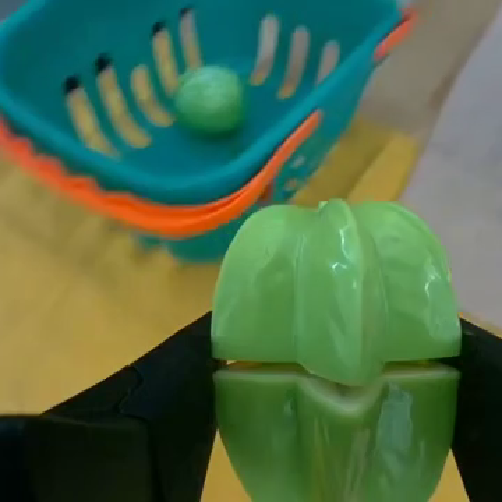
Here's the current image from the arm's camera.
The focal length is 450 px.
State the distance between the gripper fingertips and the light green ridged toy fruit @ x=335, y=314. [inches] 1.1
